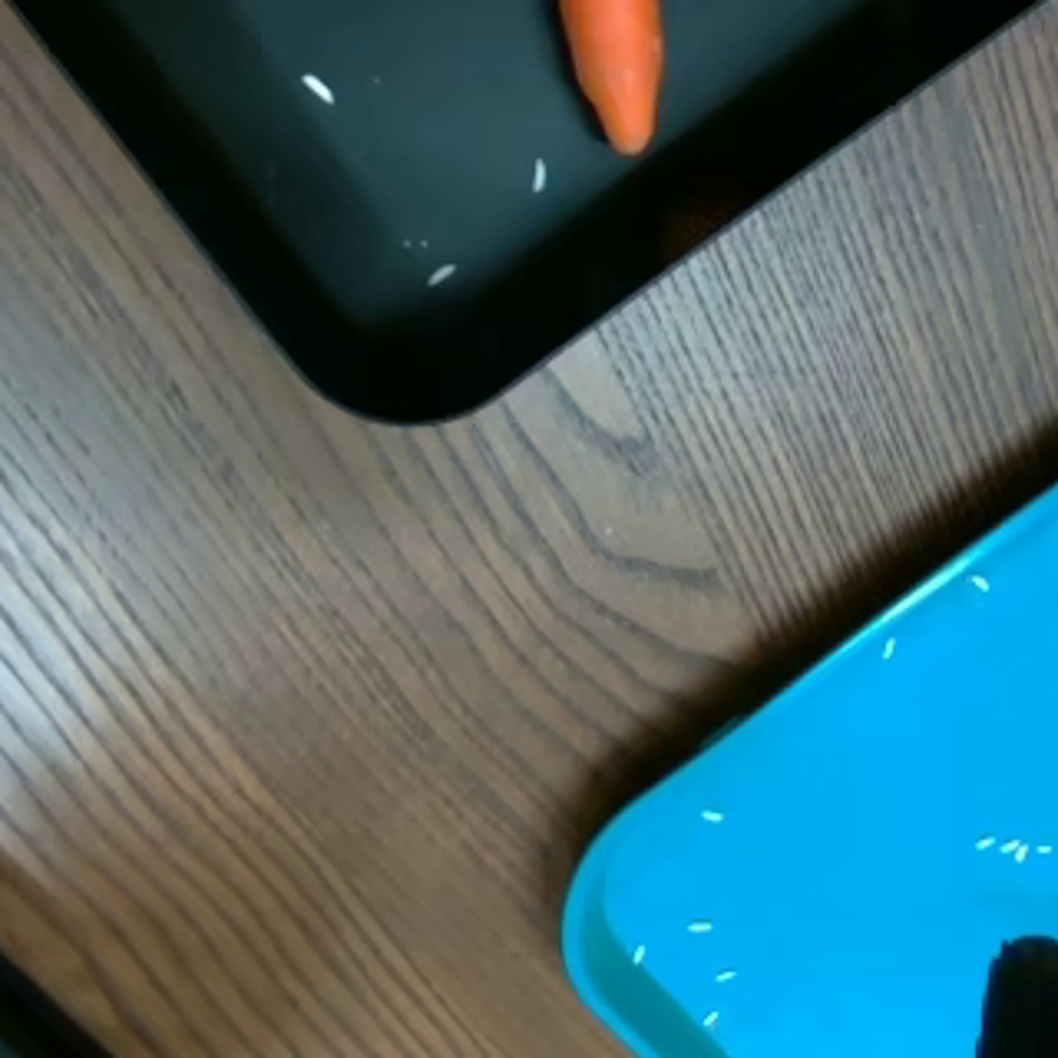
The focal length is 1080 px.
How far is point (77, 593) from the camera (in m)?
0.238
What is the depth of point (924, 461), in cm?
25.4
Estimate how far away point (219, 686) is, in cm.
25.2
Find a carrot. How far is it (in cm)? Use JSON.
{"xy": [600, 51], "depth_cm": 19.1}
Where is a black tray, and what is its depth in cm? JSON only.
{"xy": [335, 196], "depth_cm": 20.9}
